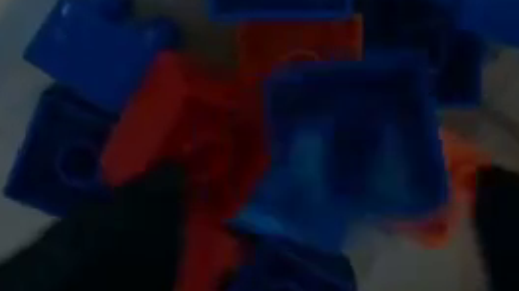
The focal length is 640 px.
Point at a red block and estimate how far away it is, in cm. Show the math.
Location: (274, 42)
Opposite edges: (238, 52), (359, 45)
Span in pixels = sqrt((359 - 238)^2 + (52 - 45)^2) = 121 px
Real span ≈ 3.1 cm
Depth = focal length * real span / span in pixels = 640 * 3.1 / 121 = 16.4 cm
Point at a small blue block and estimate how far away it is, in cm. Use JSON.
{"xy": [95, 50], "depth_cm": 15.7}
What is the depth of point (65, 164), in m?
0.174
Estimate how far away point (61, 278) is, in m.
0.064
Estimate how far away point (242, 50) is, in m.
0.153
